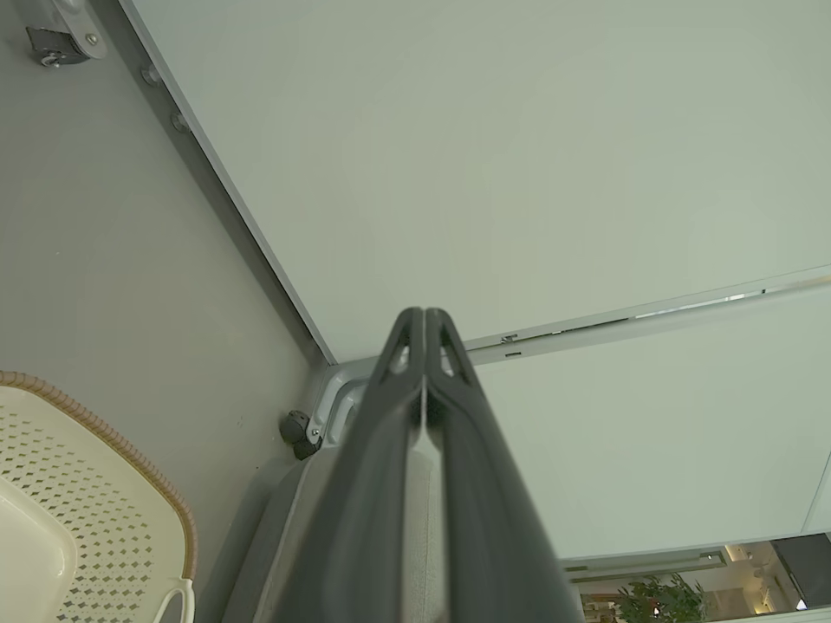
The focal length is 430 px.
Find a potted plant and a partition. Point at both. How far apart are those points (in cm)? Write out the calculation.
Potted plant: at (658, 598), depth ≈ 409.9 cm
Partition: at (549, 172), depth ≈ 71.3 cm
Offset in the image plane ≈ 389.0 cm
Depth offset = 409.9 − 71.3 = 338.6 cm
Total distance = √(offset in the image plane² + depth offset²) = √(389.0² + 338.6²) = 515.7 cm
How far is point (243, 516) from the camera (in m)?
0.72
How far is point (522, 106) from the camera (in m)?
0.66
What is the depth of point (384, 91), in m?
0.66
